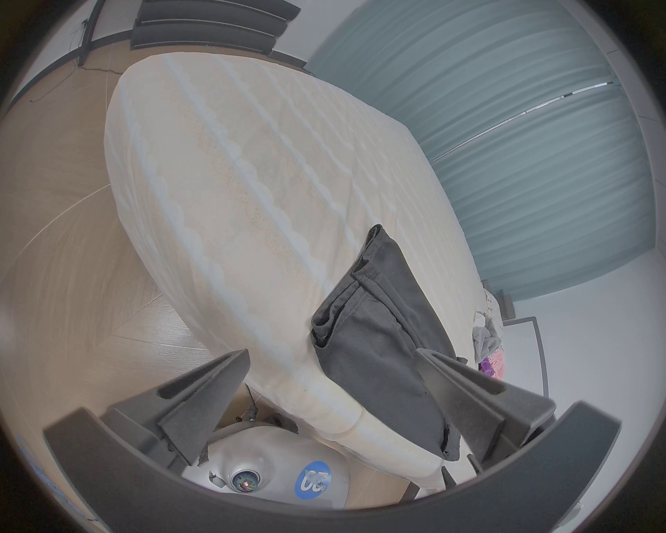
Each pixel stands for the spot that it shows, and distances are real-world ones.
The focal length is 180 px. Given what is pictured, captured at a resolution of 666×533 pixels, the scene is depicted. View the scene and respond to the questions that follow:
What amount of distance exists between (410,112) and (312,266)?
1.78 meters

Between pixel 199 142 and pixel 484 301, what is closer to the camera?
pixel 199 142

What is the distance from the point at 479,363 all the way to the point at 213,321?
0.97 meters

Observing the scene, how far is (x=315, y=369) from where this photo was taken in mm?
150

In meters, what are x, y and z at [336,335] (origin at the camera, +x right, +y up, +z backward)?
(0.004, -0.064, -0.162)

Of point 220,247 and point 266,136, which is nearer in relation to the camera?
point 220,247

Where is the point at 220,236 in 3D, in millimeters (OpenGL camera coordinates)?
(-85, 23, -123)

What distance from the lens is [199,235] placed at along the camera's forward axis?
11.6 cm

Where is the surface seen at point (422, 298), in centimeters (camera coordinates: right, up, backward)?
(16.0, -5.6, -29.7)

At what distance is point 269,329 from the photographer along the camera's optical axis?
0.446ft

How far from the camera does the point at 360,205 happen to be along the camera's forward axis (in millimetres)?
257

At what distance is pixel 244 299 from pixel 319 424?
0.630 ft

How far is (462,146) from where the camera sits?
1095 millimetres

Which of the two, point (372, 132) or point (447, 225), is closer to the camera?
point (372, 132)

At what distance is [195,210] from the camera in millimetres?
114

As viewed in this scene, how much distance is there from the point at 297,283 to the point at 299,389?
0.348ft

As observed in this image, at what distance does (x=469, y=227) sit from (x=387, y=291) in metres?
1.76

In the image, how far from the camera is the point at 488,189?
3.790ft

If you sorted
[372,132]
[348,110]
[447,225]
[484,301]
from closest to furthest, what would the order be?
[348,110] → [372,132] → [447,225] → [484,301]

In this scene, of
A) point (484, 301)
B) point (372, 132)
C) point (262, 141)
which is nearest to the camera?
point (262, 141)

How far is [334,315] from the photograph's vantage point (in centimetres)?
16.5

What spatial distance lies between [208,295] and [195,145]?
0.13 m

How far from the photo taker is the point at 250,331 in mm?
133
